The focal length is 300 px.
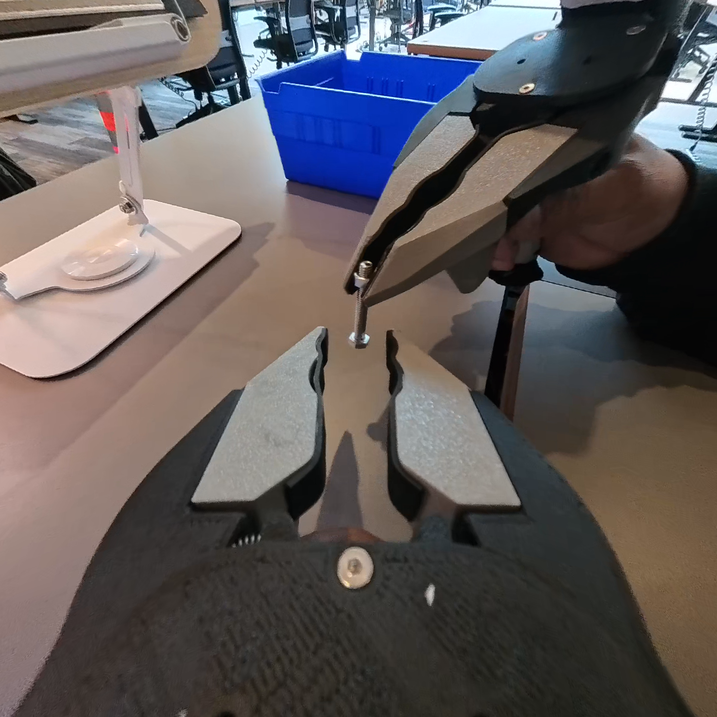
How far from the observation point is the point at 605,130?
0.109 meters

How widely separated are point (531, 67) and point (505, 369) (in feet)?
0.544

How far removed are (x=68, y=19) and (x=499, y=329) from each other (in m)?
0.329

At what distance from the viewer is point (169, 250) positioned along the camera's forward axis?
0.299m

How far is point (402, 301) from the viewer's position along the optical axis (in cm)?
26.4

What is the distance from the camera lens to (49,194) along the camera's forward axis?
1.225ft

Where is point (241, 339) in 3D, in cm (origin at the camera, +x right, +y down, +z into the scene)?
(-9.2, -1.5, 23.6)

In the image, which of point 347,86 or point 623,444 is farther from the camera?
point 347,86

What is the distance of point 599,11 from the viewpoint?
130 millimetres

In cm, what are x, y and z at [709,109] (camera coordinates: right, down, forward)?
(345.1, -244.4, 295.9)

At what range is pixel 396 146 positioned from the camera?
315 millimetres

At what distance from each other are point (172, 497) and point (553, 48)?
221 mm

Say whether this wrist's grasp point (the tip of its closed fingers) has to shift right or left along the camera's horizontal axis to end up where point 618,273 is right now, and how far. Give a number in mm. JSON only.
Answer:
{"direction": "right", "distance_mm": 171}

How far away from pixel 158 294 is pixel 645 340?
0.405 metres

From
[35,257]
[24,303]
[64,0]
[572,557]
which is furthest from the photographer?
[35,257]

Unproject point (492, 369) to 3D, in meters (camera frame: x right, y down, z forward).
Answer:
(0.099, 0.008, 0.221)

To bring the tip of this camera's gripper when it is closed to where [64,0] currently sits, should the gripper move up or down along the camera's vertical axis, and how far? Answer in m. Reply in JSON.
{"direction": "up", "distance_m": 0.181}

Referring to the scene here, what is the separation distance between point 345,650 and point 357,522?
12.6cm

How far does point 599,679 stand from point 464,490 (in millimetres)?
31

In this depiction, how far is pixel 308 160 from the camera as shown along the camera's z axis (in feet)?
1.209

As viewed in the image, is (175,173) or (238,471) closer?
(238,471)

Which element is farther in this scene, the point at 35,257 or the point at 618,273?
the point at 35,257

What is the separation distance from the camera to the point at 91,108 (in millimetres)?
3108

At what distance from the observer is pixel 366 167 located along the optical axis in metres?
0.345

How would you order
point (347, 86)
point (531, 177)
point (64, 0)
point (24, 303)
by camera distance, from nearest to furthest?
1. point (531, 177)
2. point (64, 0)
3. point (24, 303)
4. point (347, 86)

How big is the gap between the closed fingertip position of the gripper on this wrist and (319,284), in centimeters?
13.9

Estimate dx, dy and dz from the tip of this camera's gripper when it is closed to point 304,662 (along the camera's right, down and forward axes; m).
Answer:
(-0.007, 0.056, -0.112)
